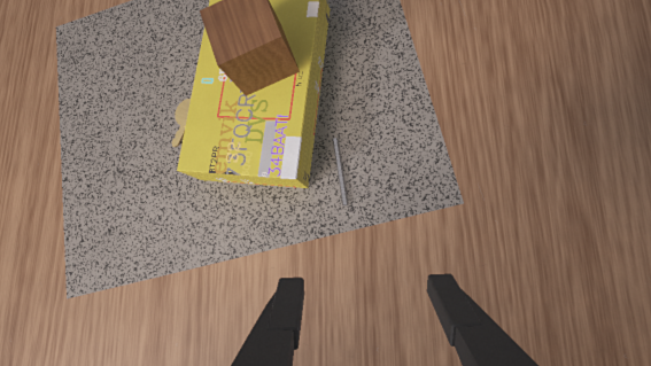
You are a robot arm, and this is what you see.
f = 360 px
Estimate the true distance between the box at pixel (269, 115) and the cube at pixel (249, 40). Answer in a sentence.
A string stretched from the box at pixel (269, 115) to the cube at pixel (249, 40) would measure 58 mm.
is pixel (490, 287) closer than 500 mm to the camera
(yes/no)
Yes
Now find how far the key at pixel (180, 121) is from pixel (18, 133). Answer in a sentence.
The distance separating pixel (18, 133) and the key at pixel (180, 121) is roughly 183 mm.
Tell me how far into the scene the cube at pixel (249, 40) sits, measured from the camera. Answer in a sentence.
The estimated depth of the cube at pixel (249, 40) from the camera is 240 mm.
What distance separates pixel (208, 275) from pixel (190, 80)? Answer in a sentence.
Pixel (190, 80) lies at a distance from pixel (208, 275) of about 182 mm.
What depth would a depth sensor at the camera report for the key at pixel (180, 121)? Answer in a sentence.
The range from the camera to the key at pixel (180, 121) is 333 mm.
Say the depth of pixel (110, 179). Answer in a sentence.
From the viewpoint of this photo, pixel (110, 179) is 339 mm away.
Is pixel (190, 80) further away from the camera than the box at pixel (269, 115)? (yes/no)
Yes
